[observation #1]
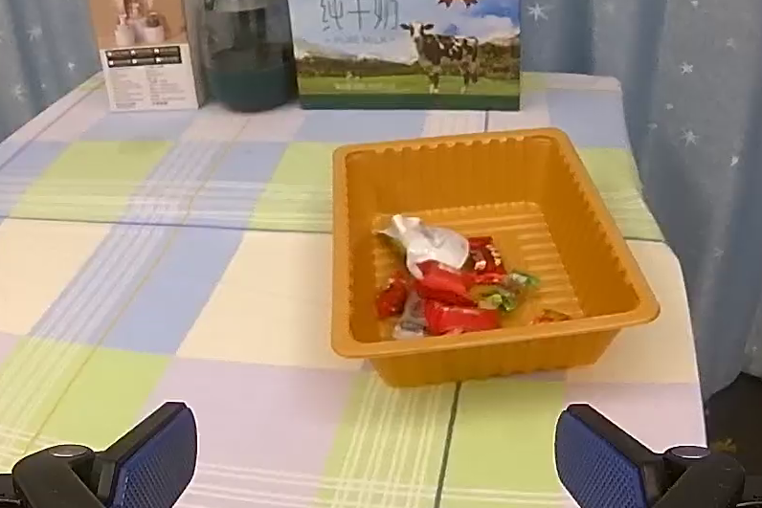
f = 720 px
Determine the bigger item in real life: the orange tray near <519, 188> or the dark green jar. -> The orange tray
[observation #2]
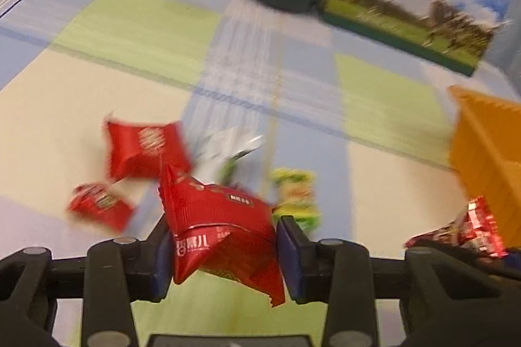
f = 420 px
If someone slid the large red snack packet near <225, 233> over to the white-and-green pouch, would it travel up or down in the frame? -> Up
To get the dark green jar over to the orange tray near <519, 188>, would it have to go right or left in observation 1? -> Right
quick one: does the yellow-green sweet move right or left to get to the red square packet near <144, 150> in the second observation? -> Left
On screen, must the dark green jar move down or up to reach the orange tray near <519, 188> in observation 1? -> Down
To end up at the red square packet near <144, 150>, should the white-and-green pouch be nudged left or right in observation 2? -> Left
